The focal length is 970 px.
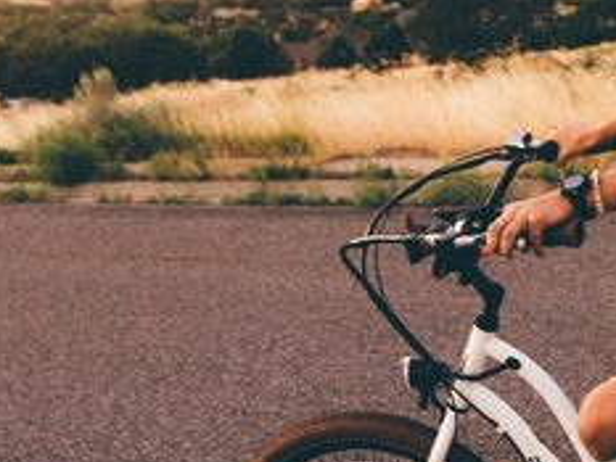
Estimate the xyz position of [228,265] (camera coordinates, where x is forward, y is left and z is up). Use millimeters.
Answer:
(6892, 509, -227)

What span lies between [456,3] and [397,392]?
737 inches

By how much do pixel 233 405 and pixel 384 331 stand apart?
1.02m

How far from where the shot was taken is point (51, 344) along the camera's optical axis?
18.9ft

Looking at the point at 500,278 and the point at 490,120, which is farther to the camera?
the point at 490,120

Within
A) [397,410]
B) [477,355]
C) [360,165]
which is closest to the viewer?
[477,355]

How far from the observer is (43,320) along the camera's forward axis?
6.21 meters

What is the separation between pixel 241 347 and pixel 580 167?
5.22 meters

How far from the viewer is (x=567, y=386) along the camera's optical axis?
424 centimetres

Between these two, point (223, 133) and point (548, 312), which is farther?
point (223, 133)

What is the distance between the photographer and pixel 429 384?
230 cm

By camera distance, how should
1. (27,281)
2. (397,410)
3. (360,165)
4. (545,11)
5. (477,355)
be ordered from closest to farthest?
(477,355), (397,410), (27,281), (360,165), (545,11)

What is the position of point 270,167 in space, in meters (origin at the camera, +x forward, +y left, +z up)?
(9.83, 0.33, 0.63)

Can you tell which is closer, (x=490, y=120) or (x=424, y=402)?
(x=424, y=402)

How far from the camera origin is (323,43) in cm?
5158

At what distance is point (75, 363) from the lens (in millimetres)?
5414

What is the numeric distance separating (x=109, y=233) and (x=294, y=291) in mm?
2752

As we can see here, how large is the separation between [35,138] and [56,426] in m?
8.20

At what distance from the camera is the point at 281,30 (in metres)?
57.5

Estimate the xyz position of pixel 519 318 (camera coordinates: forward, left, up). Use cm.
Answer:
(512, -113, -47)

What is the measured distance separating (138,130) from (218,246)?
4805 mm

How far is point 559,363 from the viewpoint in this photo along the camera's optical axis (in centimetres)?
446

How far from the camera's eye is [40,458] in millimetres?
4338
